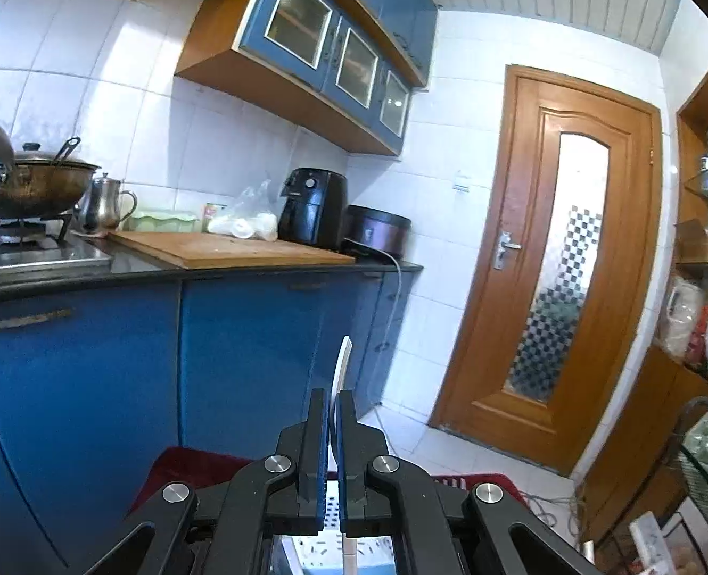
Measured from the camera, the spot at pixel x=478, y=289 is 57.8 in away.
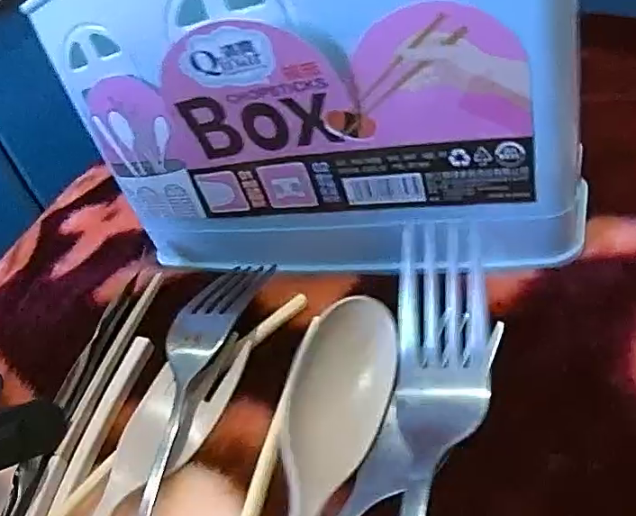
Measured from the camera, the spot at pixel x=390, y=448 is 5.2 in away.
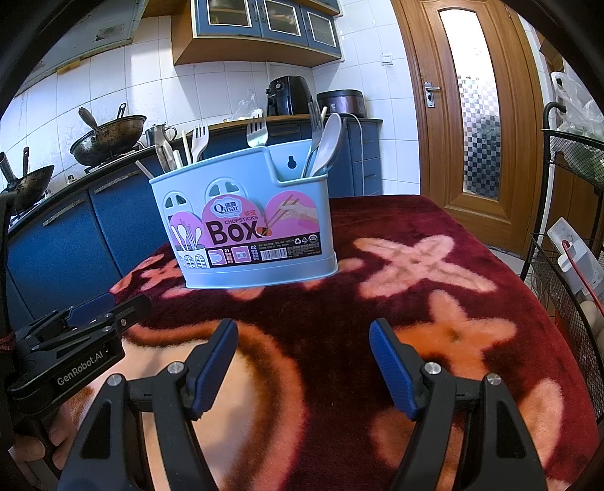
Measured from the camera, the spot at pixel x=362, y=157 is 50.6 in away.
